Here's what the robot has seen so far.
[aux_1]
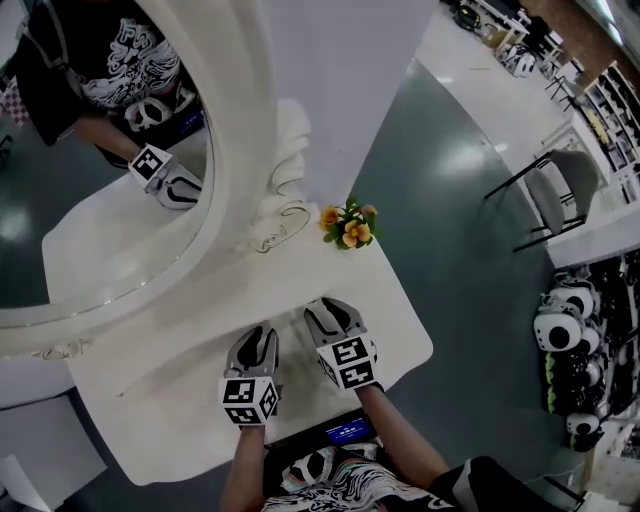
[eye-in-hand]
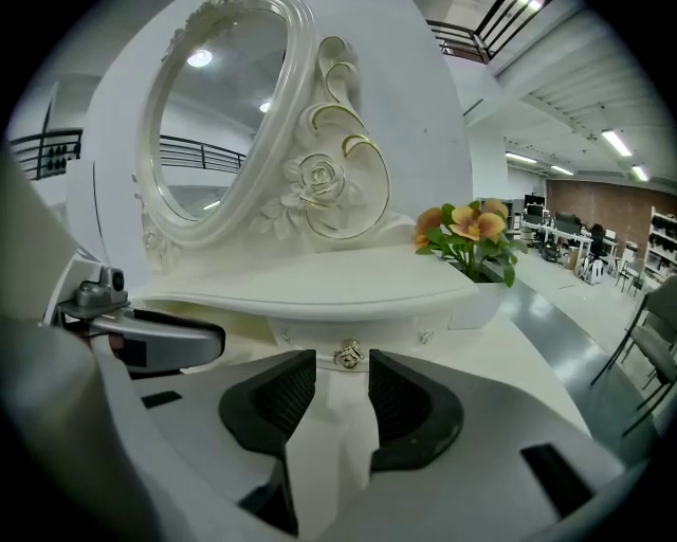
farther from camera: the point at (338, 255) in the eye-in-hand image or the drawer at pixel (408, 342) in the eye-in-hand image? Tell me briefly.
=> That would be the point at (338, 255) in the eye-in-hand image.
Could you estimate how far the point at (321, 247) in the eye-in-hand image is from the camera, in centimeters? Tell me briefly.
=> It's roughly 22.0 centimeters from the lens.
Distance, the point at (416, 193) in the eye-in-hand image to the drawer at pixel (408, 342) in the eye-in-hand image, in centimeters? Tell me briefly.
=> Straight line: 19.4 centimeters.
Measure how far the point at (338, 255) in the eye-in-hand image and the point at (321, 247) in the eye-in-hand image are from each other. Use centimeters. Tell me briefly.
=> roughly 3.6 centimeters
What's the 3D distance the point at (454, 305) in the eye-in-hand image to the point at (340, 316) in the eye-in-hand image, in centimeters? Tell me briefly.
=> Roughly 7.4 centimeters.
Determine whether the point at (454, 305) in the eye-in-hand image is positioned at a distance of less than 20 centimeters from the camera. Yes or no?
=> Yes
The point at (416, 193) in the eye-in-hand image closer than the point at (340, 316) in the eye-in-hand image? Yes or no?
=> No
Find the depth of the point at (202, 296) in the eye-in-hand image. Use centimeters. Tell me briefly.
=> 14.4 centimeters from the camera.
